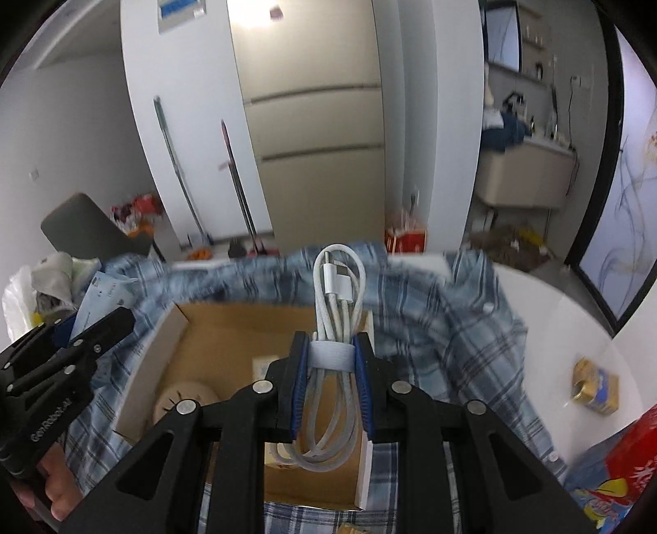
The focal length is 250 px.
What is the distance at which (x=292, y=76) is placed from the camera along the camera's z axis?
69.0cm

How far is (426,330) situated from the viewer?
241 mm

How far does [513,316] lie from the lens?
217 mm

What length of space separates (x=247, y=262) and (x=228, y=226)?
149.5cm

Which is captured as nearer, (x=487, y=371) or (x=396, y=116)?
(x=487, y=371)

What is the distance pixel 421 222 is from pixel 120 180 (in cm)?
319.0

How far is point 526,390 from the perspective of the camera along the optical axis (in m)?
0.18

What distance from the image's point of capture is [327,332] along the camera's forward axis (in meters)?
0.11

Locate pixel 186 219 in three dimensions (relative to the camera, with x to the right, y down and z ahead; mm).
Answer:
(-1035, -399, 1614)

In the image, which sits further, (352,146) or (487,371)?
(352,146)

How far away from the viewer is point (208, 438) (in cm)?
6.0

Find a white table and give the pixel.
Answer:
(567,321)

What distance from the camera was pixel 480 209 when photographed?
1543 mm

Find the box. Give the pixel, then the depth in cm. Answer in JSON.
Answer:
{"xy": [233, 349], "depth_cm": 26.4}

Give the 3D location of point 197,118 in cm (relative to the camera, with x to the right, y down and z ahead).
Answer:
(-77.6, -93.2, 114.5)

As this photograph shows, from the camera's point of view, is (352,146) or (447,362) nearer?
(447,362)

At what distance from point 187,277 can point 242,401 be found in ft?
1.16

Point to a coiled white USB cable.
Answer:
(335, 329)

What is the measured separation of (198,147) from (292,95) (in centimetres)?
86.7

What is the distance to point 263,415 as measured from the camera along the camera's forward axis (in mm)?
68
